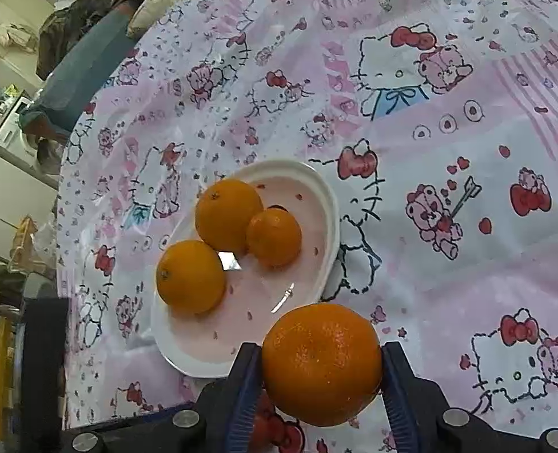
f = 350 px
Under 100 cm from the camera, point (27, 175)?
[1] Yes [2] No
[2]
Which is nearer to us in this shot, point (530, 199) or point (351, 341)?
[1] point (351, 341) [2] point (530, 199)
[1]
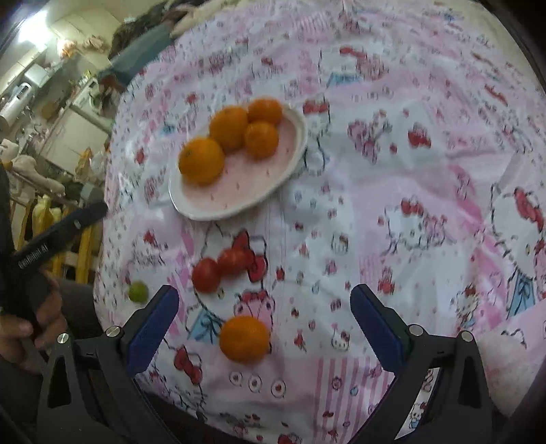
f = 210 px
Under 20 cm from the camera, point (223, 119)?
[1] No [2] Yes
[1]
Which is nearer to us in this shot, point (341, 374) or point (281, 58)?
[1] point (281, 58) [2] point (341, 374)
[2]
